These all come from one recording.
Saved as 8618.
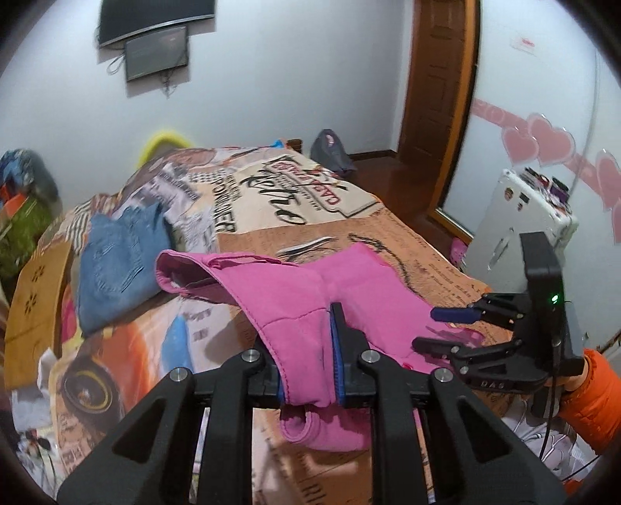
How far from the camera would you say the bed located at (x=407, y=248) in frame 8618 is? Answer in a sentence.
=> It's 47 cm away.
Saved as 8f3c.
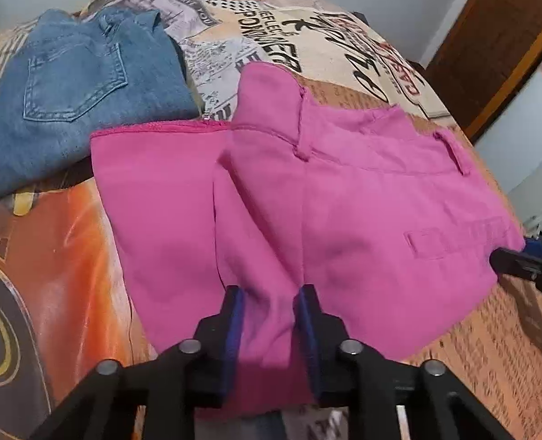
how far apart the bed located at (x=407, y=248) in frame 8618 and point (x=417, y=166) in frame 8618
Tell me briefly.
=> About 201 cm, straight-line.
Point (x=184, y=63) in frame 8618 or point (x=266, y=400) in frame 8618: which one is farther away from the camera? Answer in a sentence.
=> That's point (x=184, y=63) in frame 8618.
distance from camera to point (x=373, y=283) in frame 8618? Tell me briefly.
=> Roughly 28 cm.
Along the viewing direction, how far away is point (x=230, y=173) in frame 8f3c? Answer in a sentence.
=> It's 14 cm away.
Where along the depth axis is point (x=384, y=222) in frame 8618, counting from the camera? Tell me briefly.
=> About 54 cm.
